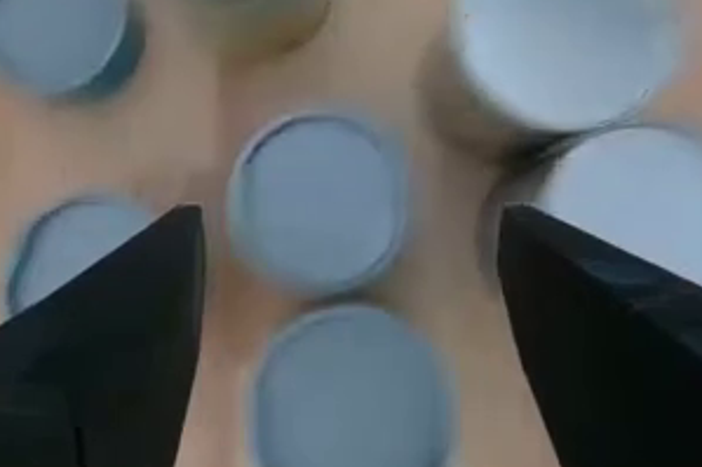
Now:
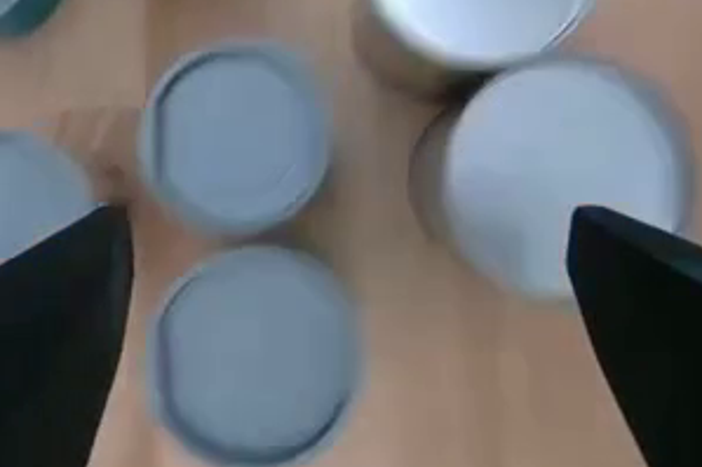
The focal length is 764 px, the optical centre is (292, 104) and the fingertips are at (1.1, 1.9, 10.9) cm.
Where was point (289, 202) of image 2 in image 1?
[375, 260]
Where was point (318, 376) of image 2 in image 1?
[408, 434]
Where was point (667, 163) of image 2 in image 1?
out of view
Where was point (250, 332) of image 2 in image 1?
[346, 390]
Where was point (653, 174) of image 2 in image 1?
out of view
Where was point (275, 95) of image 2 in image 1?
[361, 158]
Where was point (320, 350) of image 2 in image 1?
[415, 409]
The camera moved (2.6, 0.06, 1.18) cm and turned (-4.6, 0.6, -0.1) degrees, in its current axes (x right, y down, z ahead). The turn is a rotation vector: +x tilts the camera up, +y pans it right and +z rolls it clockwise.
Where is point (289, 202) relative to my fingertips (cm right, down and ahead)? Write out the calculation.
In image 1: (375, 260)
Lens distortion: small
Corrected for the turn = (375, 260) rotated by (4.6, -0.6, 0.1) degrees = (366, 197)
Shift in x = 366 - 289 = 77 px
Pixels from centre = 366 - 292 = 74 px
Depth = (focal length * move right - pixels from centre * move ahead) / shift = (764 * 2.6 - 74 * 1.18) / 77 = (1986.4 - 87.32) / 77 = 1899.08 / 77 = 24.7 cm
Right of the camera = (x - centre x) * depth / focal length = (289 - 292) * 24.7 / 764 = -0.1 cm
Down from the camera = (y - centre y) * depth / focal length = (202 - 104) * 24.7 / 764 = 3.2 cm
Offset = (right, down, depth) - fingertips = (-0.1, 3.2, 24.7) - (1.1, 1.9, 10.9) = (-1.2, 1.3, 13.8) cm
Between the fingers? no
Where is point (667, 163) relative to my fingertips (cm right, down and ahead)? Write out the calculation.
In image 1: out of view, so can't triangulate
Depth ≈ 20.5 cm
Right of the camera = (x - centre x) * depth / focal length = (667 - 292) * 20.5 / 764 = 10.1 cm
Down from the camera = (y - centre y) * depth / focal length = (163 - 104) * 20.5 / 764 = 1.6 cm
Offset = (right, down, depth) - fingertips = (10.1, 1.6, 20.5) - (1.1, 1.9, 10.9) = (9.0, -0.3, 9.6) cm
Between the fingers? no
